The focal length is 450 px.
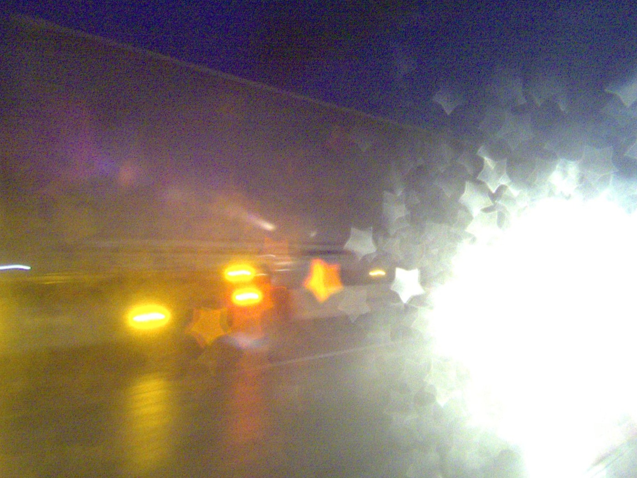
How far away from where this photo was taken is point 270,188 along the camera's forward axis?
730 cm

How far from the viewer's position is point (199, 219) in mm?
6582

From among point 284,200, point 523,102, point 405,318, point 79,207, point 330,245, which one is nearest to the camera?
point 523,102

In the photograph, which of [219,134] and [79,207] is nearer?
[79,207]

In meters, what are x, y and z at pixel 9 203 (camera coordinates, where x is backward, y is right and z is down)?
(-5.39, -3.44, -0.38)

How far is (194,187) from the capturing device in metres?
6.56

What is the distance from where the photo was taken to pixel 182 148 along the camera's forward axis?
6.44 metres

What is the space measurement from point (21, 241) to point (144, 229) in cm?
130

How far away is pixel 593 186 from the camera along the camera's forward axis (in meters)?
14.4

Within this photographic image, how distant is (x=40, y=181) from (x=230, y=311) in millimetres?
2832

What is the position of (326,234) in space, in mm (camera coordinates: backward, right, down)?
(-7927, 153, -69)

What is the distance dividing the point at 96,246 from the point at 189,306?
4.56 ft

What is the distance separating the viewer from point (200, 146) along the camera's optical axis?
6600 mm

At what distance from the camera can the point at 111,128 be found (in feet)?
19.4

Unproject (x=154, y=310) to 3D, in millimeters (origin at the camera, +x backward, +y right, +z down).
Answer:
(-6234, -2164, 922)

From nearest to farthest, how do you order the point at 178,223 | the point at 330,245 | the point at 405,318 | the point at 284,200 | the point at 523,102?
the point at 523,102 < the point at 178,223 < the point at 284,200 < the point at 330,245 < the point at 405,318

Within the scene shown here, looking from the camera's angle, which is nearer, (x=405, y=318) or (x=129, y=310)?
(x=129, y=310)

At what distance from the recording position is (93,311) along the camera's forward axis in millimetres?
5879

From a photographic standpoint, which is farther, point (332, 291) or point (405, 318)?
point (405, 318)

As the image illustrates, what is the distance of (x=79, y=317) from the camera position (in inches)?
227

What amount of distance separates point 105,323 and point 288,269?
2.72m

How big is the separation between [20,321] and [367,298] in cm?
527

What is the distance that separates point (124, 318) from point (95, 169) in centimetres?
182
